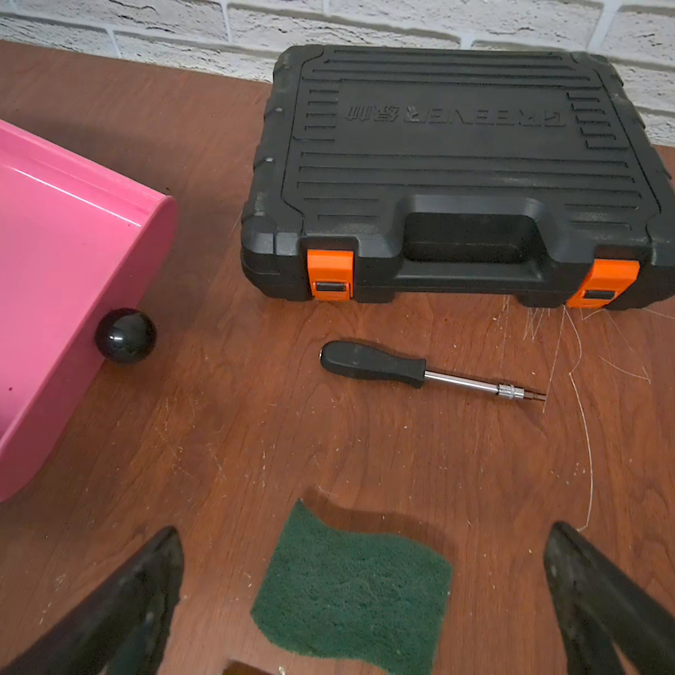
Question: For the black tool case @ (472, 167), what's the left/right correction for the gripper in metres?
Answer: right 0.09 m

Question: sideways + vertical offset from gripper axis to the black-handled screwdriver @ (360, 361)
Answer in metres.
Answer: left 0.01 m, down 0.07 m

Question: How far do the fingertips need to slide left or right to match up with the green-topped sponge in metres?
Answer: left 0.01 m

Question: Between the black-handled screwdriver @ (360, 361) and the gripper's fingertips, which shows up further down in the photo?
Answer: the gripper's fingertips

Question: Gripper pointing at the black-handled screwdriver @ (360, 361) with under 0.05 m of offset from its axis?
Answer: no

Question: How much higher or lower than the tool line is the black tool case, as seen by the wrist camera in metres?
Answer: up 0.06 m

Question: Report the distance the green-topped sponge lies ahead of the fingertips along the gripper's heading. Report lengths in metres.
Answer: 0.08 m

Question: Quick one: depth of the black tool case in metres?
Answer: 0.32 m

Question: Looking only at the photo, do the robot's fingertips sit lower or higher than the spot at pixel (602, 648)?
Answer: higher

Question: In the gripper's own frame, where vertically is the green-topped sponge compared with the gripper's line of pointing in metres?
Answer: down 0.15 m

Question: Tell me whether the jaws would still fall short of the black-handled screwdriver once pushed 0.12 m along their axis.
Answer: yes

